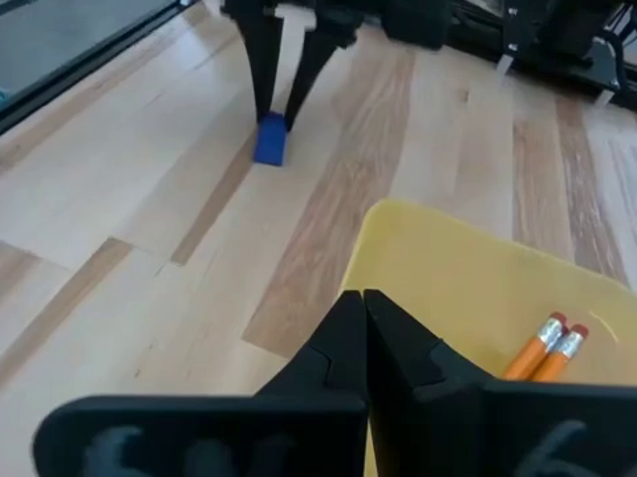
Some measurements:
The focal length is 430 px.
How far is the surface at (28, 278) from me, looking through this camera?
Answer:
roughly 0.200 metres
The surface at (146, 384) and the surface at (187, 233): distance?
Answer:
roughly 0.085 metres
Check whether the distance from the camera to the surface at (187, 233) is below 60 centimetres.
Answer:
yes
